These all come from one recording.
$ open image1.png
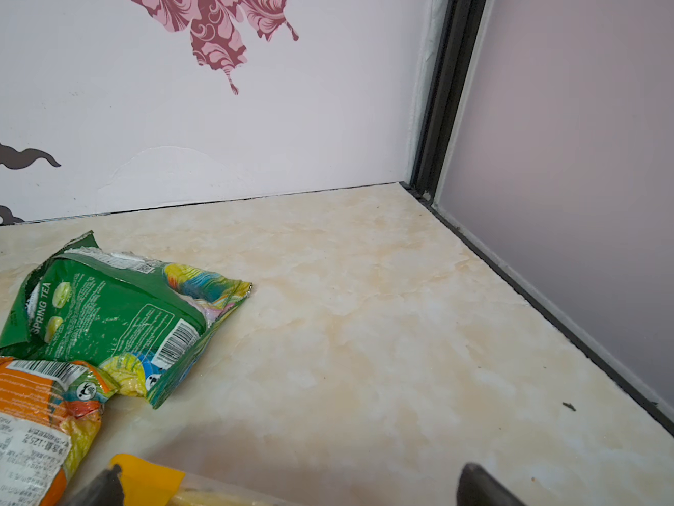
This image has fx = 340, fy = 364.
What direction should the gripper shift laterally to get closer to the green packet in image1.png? Left
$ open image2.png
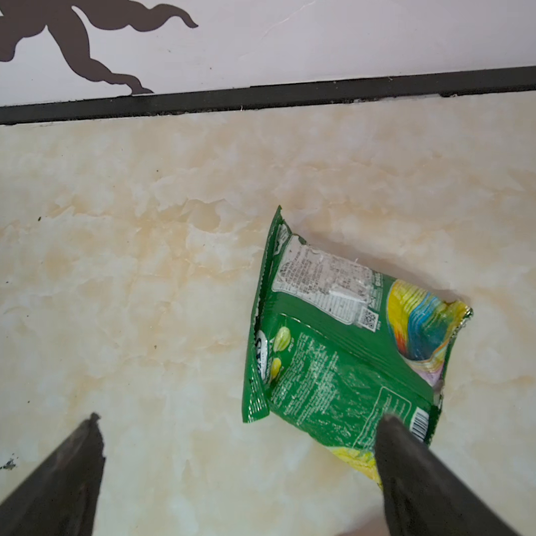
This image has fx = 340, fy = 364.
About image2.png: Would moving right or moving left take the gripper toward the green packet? Right
